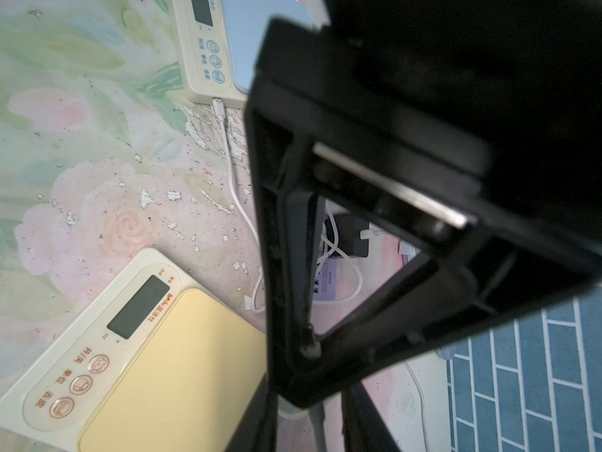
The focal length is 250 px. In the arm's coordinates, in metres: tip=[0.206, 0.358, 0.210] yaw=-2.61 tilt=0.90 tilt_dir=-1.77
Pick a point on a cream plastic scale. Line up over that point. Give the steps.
Cream plastic scale: pixel (145, 379)
Spot straight below the gripper: (183, 320)
Offset right in the picture: about -0.024 m
Offset up in the picture: about -0.041 m
Picture right, in the arm's axes = (cos(yaw), sin(yaw)) = (cos(-2.61), sin(-2.61)) = (-0.862, -0.507)
Picture up, in the arm's axes = (-sin(yaw), cos(yaw)) = (0.507, -0.862)
Move = offset right * picture right + offset up * picture up = -0.024 * (-0.862, -0.507) + (-0.041) * (0.507, -0.862) = (0.000, 0.048) m
New position = tip + move = (0.206, 0.358) + (0.000, 0.048) = (0.206, 0.406) m
Length of the move = sqrt(0.000^2 + 0.048^2) = 0.048 m
Lined up already (within 0.02 m)? 0.048 >= 0.02, so no
